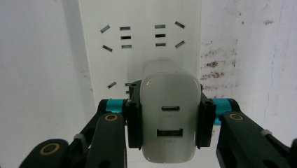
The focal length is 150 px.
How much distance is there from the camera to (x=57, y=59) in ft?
0.467

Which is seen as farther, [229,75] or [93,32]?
[229,75]

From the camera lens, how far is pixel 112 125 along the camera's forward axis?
66 mm

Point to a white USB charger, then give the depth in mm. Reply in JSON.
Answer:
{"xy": [170, 118], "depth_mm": 79}

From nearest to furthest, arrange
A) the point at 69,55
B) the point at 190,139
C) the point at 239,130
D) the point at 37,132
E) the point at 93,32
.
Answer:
the point at 239,130 → the point at 190,139 → the point at 93,32 → the point at 69,55 → the point at 37,132

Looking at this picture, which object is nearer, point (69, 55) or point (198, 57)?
point (198, 57)

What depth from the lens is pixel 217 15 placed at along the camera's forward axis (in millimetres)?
134

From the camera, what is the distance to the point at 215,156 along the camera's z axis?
175 millimetres

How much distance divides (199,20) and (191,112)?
0.069m

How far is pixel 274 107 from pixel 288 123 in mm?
28

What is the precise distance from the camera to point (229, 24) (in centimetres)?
13.6

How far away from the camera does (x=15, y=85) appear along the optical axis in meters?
0.149

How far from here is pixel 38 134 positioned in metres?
0.164

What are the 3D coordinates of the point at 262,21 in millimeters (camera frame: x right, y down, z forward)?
(104, -56, 137)

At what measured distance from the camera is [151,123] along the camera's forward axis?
8.0 cm

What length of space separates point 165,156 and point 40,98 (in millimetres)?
139

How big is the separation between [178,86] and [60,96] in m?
0.130

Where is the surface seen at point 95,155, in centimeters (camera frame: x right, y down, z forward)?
(-1.7, 2.4, 5.0)
